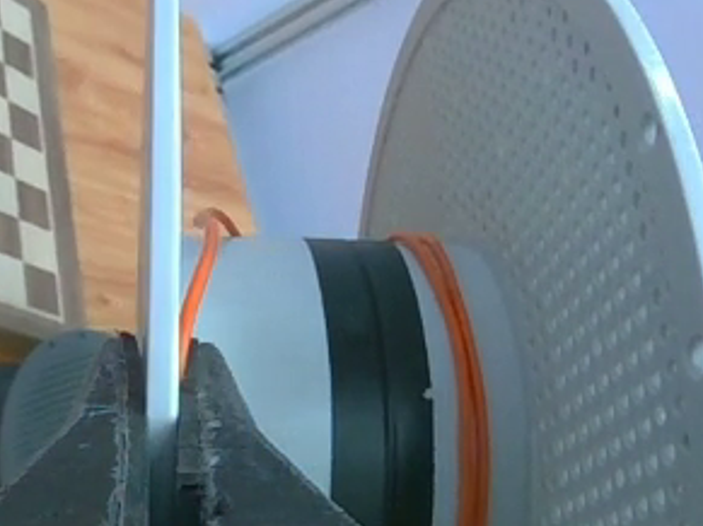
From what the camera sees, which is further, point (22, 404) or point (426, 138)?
point (22, 404)

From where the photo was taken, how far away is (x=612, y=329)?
147mm

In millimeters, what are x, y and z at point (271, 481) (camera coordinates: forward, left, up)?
(95, 8, -20)

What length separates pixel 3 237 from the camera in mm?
617

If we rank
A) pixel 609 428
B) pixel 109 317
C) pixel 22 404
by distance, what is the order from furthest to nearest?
pixel 109 317
pixel 22 404
pixel 609 428

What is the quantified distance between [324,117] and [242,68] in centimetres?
11.7

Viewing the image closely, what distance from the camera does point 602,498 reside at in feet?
0.482

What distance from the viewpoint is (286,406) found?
163mm

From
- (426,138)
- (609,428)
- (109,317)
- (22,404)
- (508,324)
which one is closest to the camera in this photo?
(609,428)

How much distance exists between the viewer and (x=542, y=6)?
0.169m

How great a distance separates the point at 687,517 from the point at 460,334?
53 millimetres

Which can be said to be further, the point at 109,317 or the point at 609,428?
the point at 109,317

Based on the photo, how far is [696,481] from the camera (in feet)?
0.417

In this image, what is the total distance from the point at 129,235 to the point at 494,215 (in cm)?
64.3

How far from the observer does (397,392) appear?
6.69 inches

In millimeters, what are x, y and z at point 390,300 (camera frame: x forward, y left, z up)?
(174, -5, -6)

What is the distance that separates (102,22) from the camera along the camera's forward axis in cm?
88.6

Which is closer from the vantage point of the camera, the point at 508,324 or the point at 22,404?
the point at 508,324

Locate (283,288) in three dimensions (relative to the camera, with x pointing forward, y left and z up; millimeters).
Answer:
(168, 11, -4)

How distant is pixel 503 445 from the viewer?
0.556ft

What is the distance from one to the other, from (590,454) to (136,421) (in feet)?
0.228

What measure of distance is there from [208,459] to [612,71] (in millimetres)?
83

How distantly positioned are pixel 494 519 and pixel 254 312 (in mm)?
49
